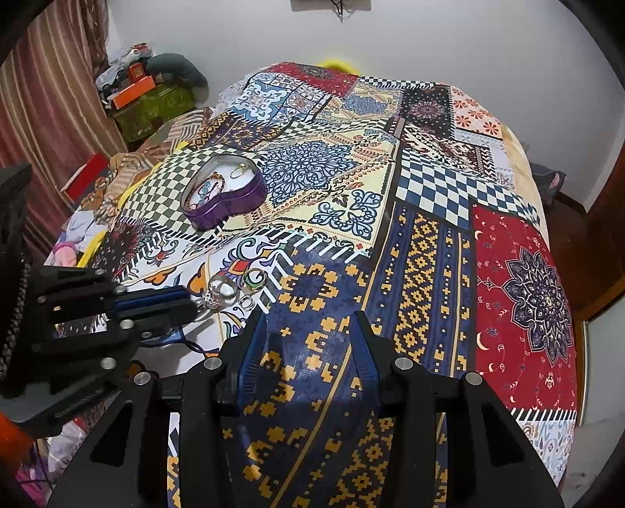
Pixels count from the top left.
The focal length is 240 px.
Which is farther from the spot the photo was taken from, the surface at 209,71 or the surface at 344,439?
the surface at 209,71
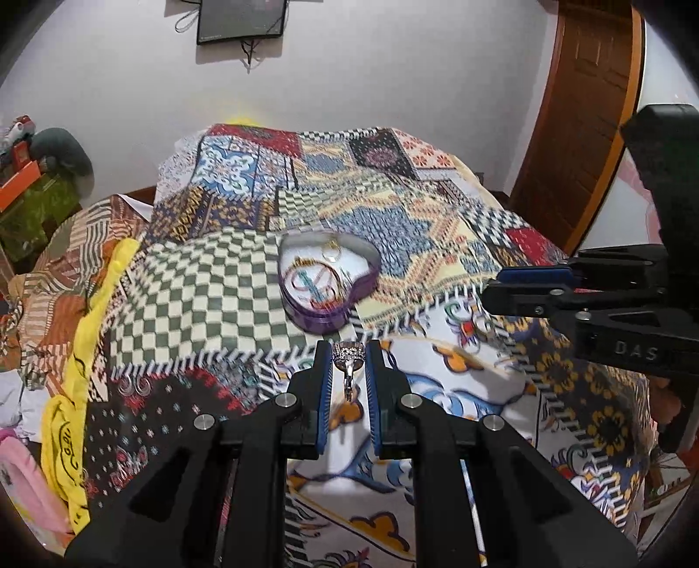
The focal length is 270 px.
Which is farther from the spot the photo was taken from, the surface at 474,309 or the surface at 416,167?
the surface at 416,167
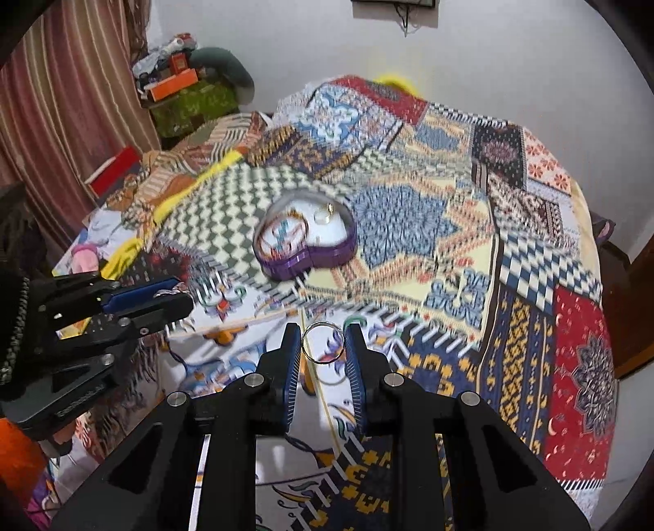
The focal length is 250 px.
Which is farther from the spot the photo was taken from, the surface at 309,428 or the surface at 337,274?
the surface at 337,274
